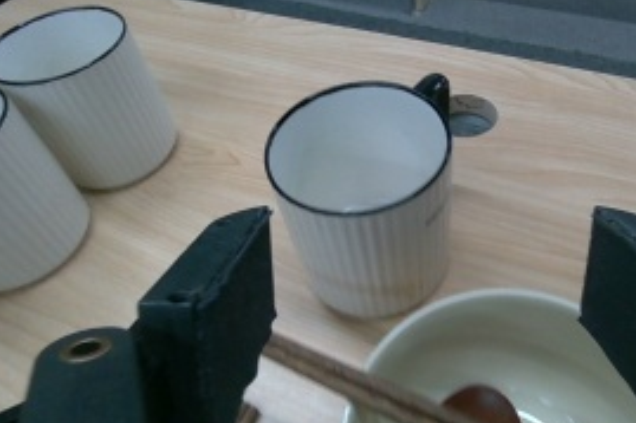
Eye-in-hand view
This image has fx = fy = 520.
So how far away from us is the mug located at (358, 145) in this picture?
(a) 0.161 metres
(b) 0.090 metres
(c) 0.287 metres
c
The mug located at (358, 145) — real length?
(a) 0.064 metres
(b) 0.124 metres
b
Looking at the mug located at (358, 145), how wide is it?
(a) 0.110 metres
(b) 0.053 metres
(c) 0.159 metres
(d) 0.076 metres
d
